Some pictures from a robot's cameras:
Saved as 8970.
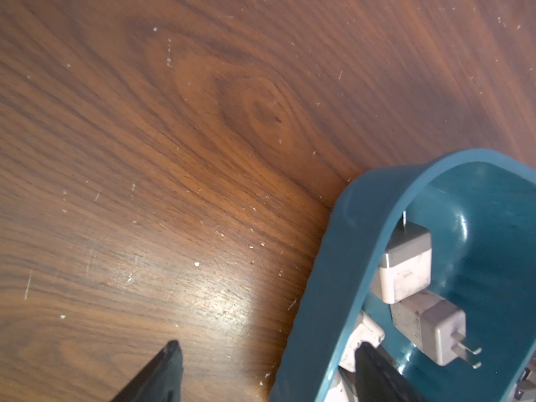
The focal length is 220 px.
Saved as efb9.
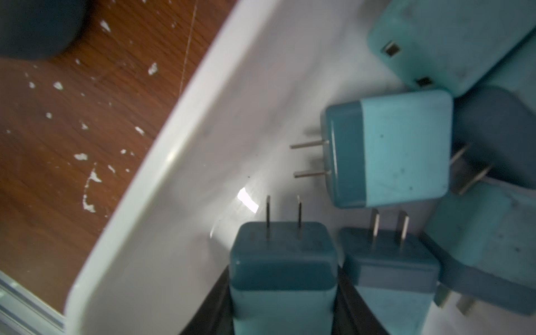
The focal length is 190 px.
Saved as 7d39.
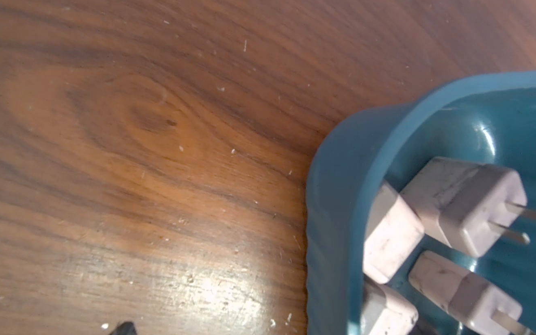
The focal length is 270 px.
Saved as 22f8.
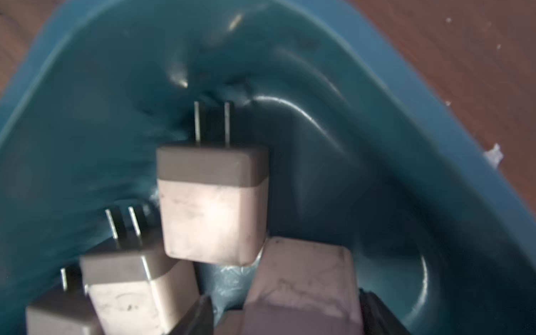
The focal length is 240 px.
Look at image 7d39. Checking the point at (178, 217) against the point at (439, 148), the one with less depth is the point at (178, 217).
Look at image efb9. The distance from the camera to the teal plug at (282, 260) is 7 cm.
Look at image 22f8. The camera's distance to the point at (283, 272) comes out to 9 cm.
